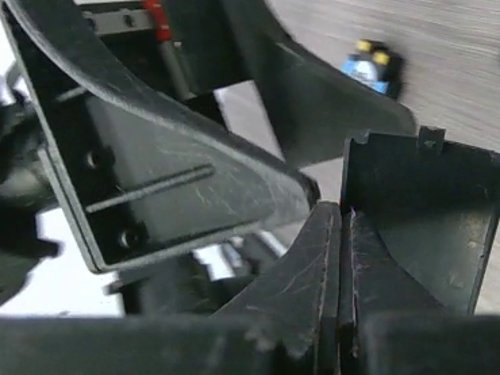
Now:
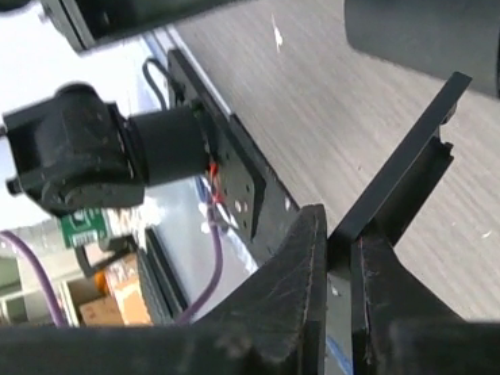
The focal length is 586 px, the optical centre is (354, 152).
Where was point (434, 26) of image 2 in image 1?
out of view
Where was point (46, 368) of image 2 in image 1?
on the gripper
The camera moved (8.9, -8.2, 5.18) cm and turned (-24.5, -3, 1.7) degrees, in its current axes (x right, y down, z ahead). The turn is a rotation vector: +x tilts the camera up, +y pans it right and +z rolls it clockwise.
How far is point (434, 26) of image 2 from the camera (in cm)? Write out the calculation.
Match in image 1: out of view, so can't triangulate
Depth by eye ≈ 21.4 cm
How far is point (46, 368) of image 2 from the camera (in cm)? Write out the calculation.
Match in image 1: it moves with the camera, so can't triangulate
Depth by eye ≈ 3.2 cm
